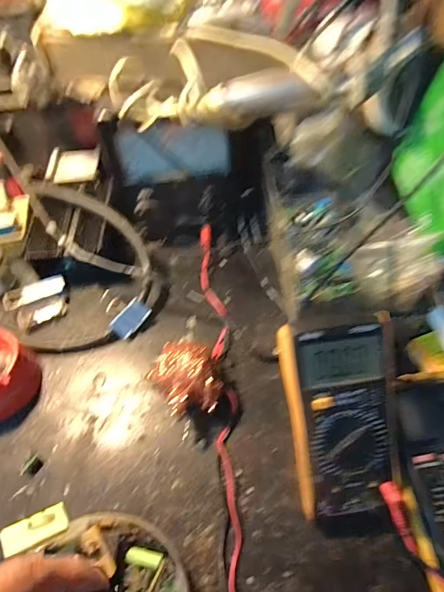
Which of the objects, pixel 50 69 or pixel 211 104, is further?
pixel 50 69

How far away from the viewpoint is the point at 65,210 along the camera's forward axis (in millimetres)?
500

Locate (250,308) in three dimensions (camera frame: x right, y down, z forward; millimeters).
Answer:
(35, 16, 468)

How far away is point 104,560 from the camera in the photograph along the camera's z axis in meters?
0.284

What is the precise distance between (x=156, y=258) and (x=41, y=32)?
259 mm

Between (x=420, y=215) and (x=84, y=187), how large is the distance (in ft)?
1.392

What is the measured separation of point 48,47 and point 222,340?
354 mm

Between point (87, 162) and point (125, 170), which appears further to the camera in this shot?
point (87, 162)

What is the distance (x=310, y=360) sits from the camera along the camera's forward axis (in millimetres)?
299

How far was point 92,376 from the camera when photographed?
1.389 ft

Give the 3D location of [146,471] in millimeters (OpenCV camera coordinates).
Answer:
(-72, 168, 355)

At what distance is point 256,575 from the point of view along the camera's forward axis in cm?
29.4

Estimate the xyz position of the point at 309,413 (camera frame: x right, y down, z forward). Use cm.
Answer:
(7.1, 9.6, 30.0)

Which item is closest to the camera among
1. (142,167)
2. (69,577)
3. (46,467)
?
(69,577)

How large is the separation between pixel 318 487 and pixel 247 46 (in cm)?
42.9

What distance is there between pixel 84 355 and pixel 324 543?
0.315 metres

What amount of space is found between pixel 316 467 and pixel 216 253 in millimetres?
320

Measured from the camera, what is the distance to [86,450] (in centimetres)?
37.0

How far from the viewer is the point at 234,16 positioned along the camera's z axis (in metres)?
0.422

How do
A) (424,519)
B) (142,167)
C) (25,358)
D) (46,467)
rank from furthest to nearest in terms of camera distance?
(142,167)
(25,358)
(46,467)
(424,519)

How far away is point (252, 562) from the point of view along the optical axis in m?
0.300

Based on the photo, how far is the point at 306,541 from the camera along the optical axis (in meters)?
0.308

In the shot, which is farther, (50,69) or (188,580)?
(50,69)
